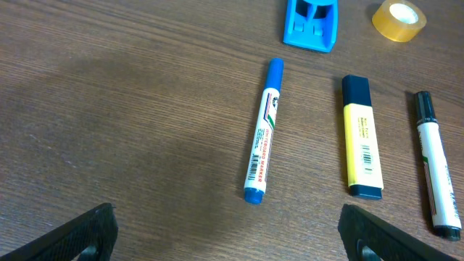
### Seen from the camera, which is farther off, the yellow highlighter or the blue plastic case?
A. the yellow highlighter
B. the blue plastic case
B

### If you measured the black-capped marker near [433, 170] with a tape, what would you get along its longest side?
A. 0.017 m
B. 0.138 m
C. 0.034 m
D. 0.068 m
B

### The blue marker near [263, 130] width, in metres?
0.014 m.

